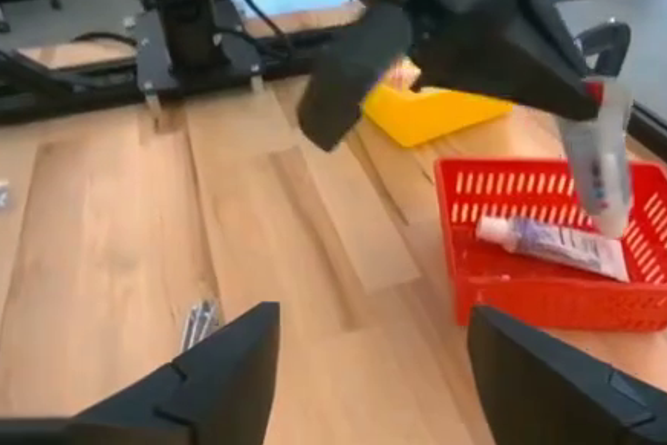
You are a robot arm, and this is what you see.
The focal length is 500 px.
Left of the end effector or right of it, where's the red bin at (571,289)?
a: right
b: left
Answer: a: right
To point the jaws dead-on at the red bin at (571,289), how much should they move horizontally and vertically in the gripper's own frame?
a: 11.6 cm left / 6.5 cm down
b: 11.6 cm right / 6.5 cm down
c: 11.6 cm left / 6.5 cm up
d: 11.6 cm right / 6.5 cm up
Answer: b: 11.6 cm right / 6.5 cm down
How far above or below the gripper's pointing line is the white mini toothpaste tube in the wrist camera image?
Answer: 1.1 cm up
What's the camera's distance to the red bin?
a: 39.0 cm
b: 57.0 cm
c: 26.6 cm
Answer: c: 26.6 cm
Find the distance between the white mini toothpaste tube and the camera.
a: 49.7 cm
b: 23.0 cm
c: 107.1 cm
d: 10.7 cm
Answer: b: 23.0 cm
